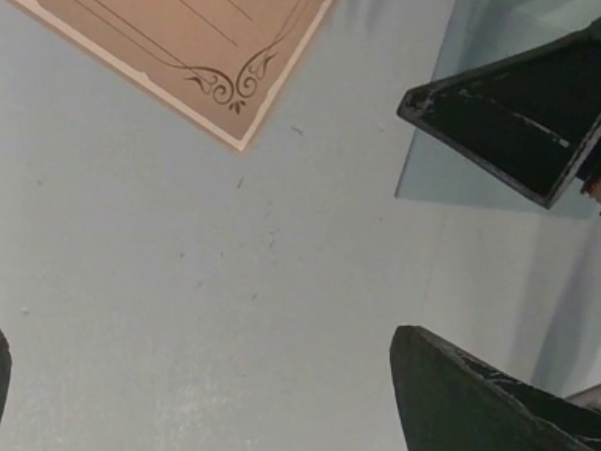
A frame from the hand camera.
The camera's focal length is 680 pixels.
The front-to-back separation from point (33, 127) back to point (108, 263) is 3.9cm.
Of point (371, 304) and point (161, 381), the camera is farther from point (371, 304).
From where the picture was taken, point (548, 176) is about 28.3cm away.
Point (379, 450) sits 46.5cm from the camera.
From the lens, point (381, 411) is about 44.9cm away.
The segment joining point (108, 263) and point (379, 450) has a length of 26.7cm.
